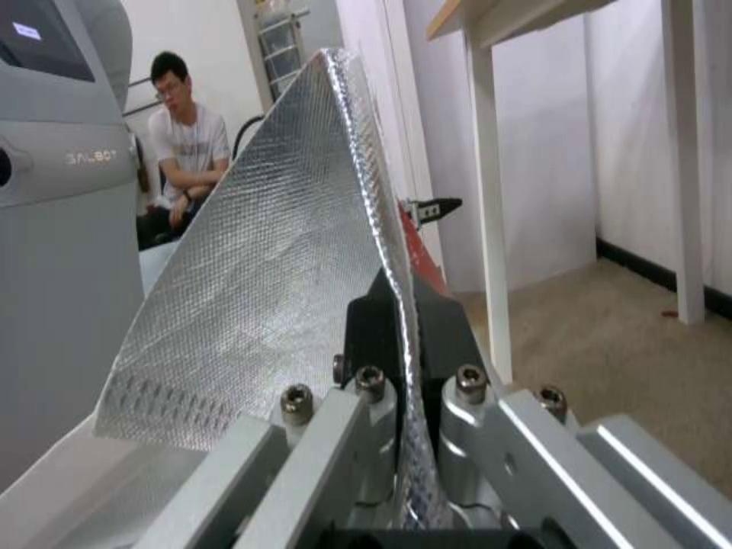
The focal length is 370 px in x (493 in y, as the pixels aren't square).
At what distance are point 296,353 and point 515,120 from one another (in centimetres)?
131.4

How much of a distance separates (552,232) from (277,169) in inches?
56.37

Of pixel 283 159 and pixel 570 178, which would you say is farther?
pixel 570 178

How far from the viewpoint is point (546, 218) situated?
1379 mm

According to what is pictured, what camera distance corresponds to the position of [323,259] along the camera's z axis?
18.3cm

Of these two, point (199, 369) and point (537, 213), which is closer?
point (199, 369)

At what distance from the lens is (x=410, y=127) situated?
3.718 ft

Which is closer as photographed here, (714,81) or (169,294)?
(169,294)

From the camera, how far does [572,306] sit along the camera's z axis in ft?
4.018

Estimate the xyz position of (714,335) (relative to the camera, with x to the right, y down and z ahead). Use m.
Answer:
(0.874, 0.111, 0.924)

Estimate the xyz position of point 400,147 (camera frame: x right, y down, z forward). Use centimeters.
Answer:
(10.0, -30.2, 114.8)

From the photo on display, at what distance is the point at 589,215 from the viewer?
4.546 ft

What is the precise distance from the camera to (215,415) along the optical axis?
0.606 feet

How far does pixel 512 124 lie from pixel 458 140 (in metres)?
0.198

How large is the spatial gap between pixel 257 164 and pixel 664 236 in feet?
4.409

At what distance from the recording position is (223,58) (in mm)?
2938

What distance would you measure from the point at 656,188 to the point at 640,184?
2.33 inches

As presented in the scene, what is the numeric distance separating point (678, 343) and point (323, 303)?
1.116 meters

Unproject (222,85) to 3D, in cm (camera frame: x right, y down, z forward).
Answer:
(-118.8, -116.5, 296.6)

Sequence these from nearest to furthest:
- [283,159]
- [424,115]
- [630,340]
[283,159] < [630,340] < [424,115]

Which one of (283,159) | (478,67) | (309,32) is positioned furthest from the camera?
(309,32)

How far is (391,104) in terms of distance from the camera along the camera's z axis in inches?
44.22

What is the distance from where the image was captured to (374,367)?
10.1 cm
